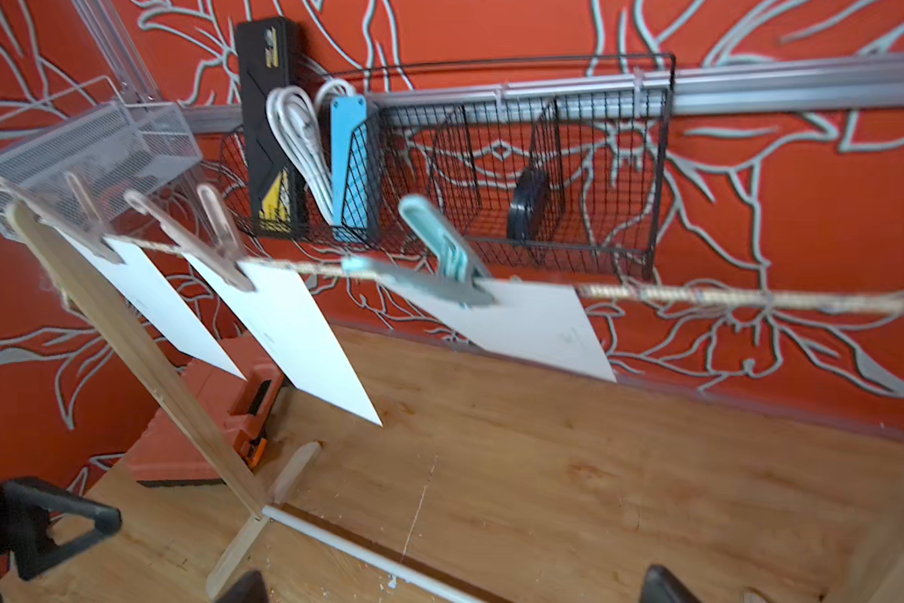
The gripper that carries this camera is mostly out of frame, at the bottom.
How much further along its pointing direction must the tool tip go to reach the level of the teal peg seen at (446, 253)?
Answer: 4.3 inches
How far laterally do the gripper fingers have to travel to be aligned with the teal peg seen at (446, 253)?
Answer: left by 0.2 inches
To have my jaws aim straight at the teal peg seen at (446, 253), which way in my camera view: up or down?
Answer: up
